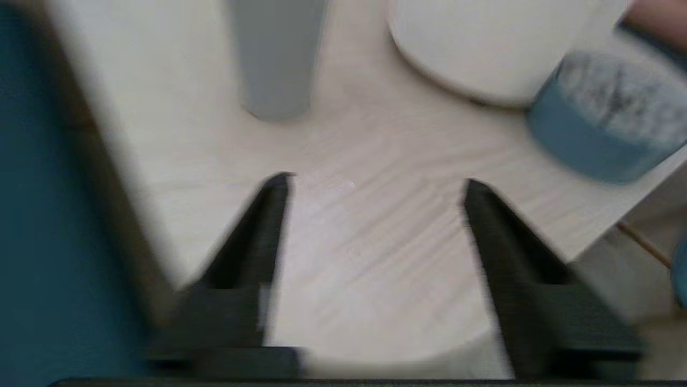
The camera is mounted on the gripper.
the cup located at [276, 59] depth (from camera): 25.0cm
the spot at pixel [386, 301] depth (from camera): 22.3cm
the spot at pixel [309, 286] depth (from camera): 22.2cm
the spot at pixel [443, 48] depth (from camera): 33.1cm
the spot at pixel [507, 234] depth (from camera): 10.3cm
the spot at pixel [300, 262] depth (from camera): 23.1cm
